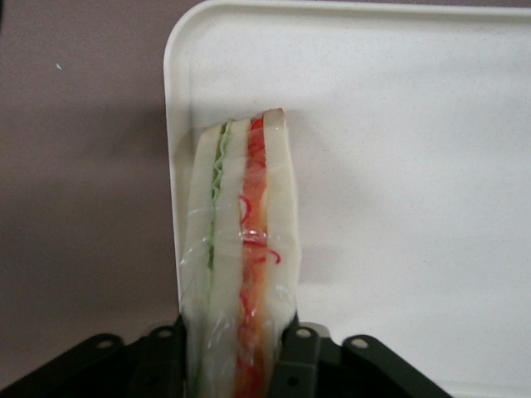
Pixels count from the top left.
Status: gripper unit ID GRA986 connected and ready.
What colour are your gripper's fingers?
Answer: Black
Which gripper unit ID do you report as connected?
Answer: GRA986
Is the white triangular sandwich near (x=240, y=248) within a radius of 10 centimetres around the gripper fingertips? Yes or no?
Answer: yes
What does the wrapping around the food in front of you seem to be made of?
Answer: It seems to be made of thin, clear plastic.
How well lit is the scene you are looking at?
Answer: Fairly dim, with soft shadows
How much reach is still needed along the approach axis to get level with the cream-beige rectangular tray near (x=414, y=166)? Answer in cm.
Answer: 4.1 centimetres
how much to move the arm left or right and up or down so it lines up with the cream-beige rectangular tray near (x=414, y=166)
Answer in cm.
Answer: 10.1 centimetres right / 6.9 centimetres up
